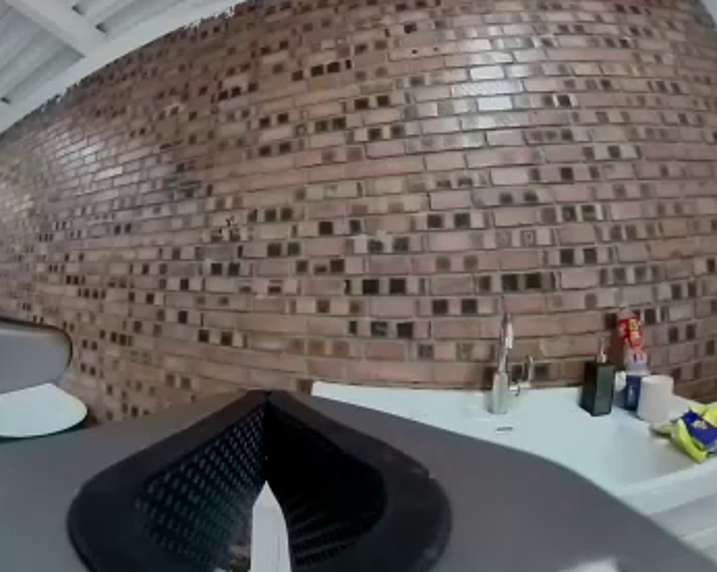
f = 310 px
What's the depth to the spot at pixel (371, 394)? Approx. 89.8 cm
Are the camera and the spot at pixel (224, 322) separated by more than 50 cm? Yes
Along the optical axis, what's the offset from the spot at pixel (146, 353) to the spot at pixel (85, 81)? Approx. 19.3 cm
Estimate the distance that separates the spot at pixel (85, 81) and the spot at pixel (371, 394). Approx. 241.9 cm
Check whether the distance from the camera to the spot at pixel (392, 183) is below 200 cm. Yes
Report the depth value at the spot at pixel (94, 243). Approx. 111.4 cm
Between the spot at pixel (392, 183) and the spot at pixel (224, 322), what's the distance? Approx. 71.8 cm
